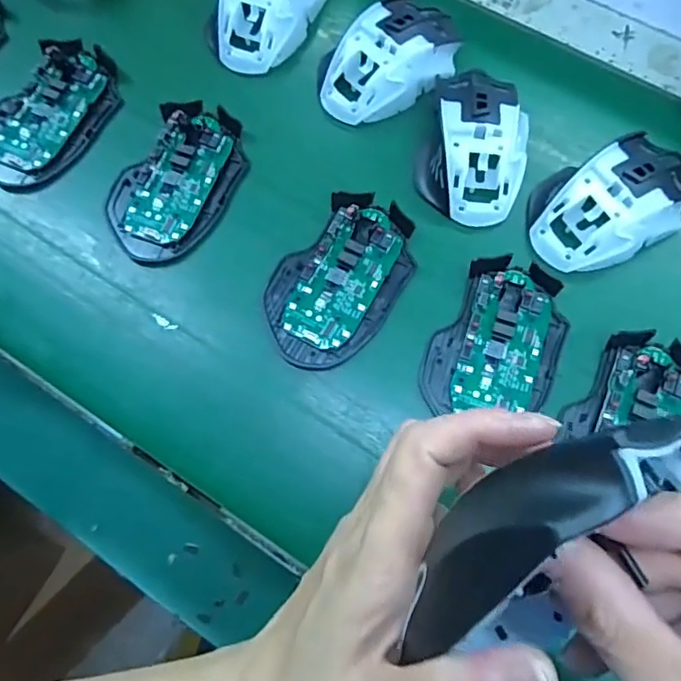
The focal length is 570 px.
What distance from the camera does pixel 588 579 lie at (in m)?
0.142

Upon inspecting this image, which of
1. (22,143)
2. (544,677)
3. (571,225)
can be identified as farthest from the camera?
(22,143)

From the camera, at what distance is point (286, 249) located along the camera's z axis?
0.368m

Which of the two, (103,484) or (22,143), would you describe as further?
(22,143)

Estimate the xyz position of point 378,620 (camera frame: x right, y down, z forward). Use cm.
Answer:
(1.1, 8.0, 16.9)

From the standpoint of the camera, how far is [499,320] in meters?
0.337

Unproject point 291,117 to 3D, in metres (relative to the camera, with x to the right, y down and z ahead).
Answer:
(-0.034, -0.158, 0.398)

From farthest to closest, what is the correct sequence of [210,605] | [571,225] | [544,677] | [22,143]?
[22,143], [571,225], [210,605], [544,677]

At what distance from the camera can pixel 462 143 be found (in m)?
0.353

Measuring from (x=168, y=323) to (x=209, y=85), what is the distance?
178mm

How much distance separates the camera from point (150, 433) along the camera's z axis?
1.141ft

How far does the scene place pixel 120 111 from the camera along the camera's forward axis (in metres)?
0.402

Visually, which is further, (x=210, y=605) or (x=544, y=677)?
(x=210, y=605)

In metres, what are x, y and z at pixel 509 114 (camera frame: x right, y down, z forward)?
(0.110, -0.147, 0.357)

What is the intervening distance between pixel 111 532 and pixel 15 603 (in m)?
0.397

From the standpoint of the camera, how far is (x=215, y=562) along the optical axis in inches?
12.66

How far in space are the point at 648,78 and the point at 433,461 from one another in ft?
1.221

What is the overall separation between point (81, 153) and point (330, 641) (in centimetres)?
35.7

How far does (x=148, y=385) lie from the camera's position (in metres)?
0.353

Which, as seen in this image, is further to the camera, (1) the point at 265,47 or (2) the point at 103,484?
(1) the point at 265,47

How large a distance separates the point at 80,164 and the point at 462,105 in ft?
0.856

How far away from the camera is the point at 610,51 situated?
403mm

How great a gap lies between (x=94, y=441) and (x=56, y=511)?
40 millimetres
